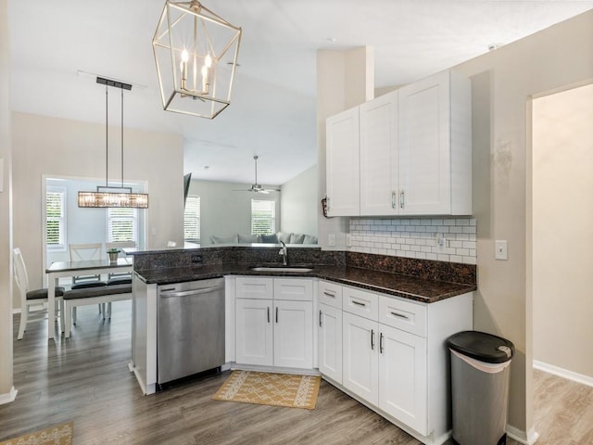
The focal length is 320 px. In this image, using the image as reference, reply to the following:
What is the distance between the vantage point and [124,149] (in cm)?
534

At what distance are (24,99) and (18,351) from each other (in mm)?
3314

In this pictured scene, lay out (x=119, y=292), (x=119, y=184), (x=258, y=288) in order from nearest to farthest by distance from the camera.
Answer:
(x=258, y=288)
(x=119, y=292)
(x=119, y=184)

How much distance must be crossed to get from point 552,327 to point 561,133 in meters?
1.68

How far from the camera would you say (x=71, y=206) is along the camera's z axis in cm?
685

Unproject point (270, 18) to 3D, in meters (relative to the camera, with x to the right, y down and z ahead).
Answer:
(-0.23, -1.77, 2.74)

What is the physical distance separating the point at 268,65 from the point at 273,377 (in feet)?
10.9

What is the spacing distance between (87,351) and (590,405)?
4.42 meters

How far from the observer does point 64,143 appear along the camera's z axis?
4.88 metres

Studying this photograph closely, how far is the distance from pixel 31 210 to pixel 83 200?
133 centimetres

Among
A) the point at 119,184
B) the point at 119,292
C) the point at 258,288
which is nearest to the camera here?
the point at 258,288

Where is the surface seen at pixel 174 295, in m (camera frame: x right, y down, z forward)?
(-0.98, 0.58, 2.53)

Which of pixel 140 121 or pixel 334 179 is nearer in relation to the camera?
pixel 334 179

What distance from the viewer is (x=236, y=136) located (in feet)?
19.8

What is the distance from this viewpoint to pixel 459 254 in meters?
2.28

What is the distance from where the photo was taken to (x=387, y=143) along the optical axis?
2.39 metres

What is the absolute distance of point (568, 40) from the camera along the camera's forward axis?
1774mm

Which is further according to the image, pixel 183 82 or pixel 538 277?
pixel 538 277

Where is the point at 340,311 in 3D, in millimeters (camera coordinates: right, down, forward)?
(341, 685, 2445)

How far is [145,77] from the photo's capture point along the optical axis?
160 inches

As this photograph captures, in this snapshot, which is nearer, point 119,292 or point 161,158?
point 119,292

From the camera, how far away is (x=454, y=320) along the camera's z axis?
2059 mm

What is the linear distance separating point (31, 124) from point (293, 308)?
4873mm
